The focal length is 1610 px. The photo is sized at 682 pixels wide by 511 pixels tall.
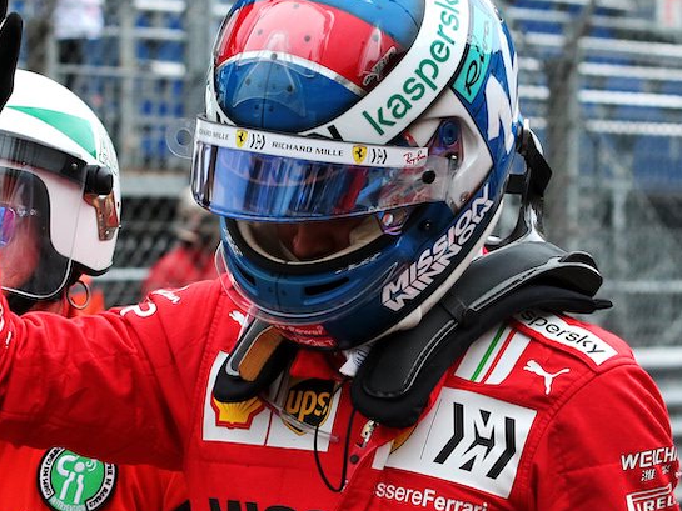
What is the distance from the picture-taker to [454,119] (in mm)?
2096

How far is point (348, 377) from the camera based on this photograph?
2.11 m

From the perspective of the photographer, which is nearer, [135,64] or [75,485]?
[75,485]

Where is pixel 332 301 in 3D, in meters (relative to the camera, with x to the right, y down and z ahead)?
(-0.01, 0.06, 2.02)

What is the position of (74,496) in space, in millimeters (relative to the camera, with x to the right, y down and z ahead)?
(-402, 364, 2397)

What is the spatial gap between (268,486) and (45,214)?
30.5 inches

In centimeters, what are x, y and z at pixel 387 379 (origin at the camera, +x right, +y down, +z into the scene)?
(6, 16, 202)

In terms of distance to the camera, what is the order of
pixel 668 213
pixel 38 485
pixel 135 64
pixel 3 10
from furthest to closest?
pixel 668 213, pixel 135 64, pixel 38 485, pixel 3 10

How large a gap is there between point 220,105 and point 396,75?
9.0 inches

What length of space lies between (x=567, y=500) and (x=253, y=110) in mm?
618

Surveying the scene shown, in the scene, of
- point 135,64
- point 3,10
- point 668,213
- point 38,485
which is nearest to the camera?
point 3,10

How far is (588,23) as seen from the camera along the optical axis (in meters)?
8.20

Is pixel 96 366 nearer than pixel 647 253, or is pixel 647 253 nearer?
pixel 96 366

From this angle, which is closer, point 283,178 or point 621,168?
point 283,178

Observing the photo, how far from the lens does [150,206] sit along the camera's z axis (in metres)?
8.74

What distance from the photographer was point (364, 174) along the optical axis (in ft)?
6.65

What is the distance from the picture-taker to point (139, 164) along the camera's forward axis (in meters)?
8.43

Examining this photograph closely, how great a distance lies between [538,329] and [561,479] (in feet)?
0.70

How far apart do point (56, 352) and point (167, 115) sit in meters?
6.06

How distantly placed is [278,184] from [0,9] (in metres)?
0.40

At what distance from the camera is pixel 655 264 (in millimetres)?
9531

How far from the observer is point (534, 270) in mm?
2094

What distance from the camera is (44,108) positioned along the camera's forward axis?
270 cm
